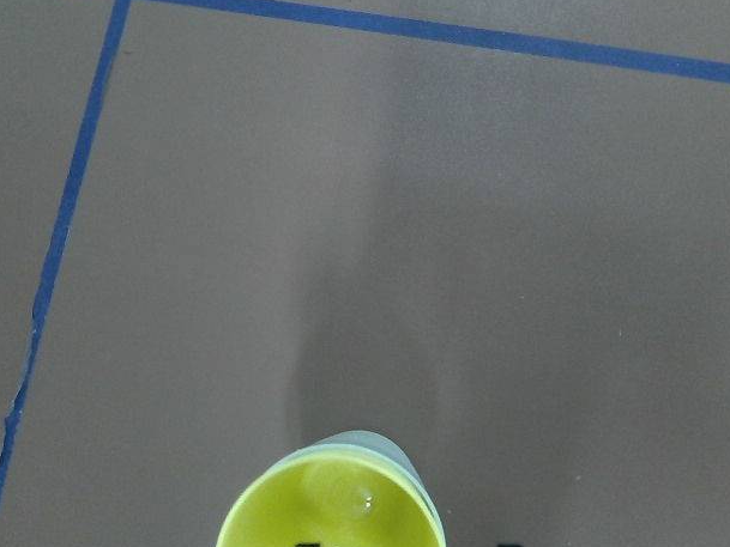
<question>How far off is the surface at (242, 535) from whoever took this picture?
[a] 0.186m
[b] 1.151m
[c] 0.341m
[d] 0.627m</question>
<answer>a</answer>
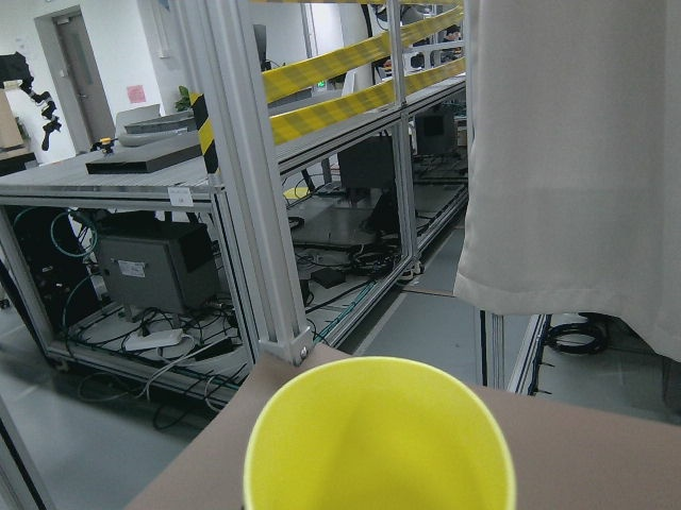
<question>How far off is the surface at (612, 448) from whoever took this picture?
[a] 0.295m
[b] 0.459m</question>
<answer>a</answer>
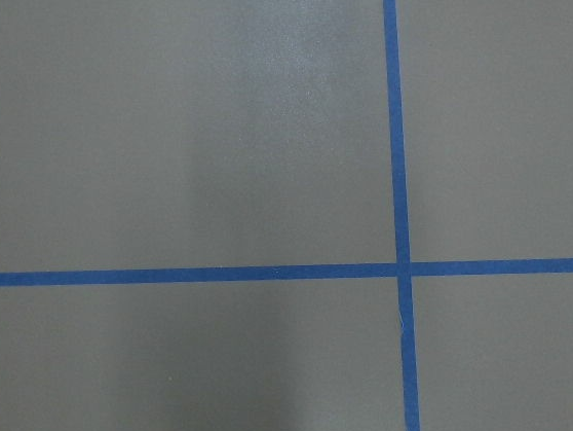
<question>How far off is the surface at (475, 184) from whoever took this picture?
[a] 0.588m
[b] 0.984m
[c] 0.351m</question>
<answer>c</answer>
